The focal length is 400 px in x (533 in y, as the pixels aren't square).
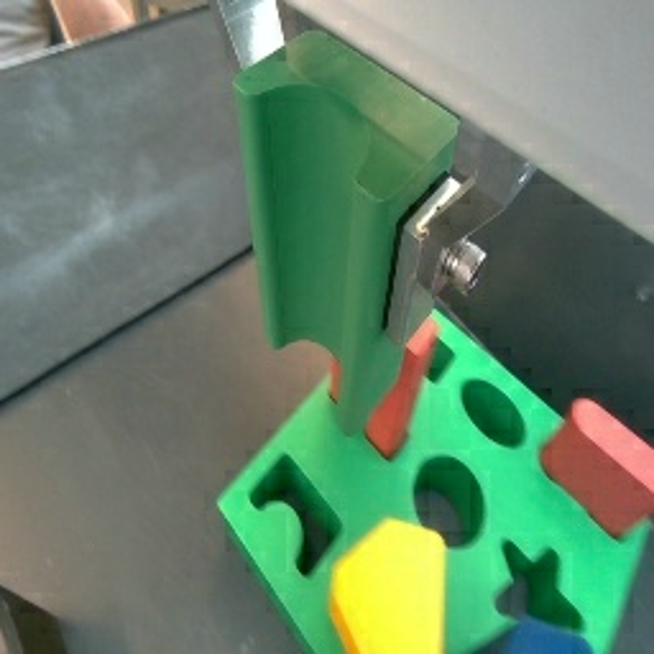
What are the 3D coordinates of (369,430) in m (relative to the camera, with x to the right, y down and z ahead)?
(0.038, 0.059, 0.303)

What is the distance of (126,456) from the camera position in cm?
35.0

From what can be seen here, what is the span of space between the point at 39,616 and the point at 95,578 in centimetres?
4.1

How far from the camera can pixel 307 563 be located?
1.011ft

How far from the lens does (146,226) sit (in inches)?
16.63

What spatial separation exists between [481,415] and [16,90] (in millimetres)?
493

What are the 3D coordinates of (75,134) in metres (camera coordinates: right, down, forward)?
(-0.245, -0.145, 0.396)

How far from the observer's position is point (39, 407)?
0.370 metres

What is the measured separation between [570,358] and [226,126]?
1.325 feet

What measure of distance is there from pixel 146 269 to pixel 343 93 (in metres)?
0.357

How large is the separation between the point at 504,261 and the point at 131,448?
1.221ft

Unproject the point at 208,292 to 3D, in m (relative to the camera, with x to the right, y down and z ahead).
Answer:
(-0.124, -0.029, 0.443)

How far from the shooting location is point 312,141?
0.437ft

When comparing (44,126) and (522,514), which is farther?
(44,126)

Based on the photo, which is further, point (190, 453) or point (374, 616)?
point (190, 453)

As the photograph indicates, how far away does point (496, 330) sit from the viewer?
1.339 ft

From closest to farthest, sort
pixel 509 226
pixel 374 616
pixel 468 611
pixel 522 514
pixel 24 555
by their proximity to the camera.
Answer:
pixel 374 616, pixel 468 611, pixel 522 514, pixel 24 555, pixel 509 226

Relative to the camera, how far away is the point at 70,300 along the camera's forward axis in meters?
0.391

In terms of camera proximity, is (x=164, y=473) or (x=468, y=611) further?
(x=164, y=473)

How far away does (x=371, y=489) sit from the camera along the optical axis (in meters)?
0.291

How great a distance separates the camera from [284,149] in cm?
13.9

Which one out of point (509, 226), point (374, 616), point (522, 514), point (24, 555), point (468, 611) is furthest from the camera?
point (509, 226)

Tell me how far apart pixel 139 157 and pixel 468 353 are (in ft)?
1.196
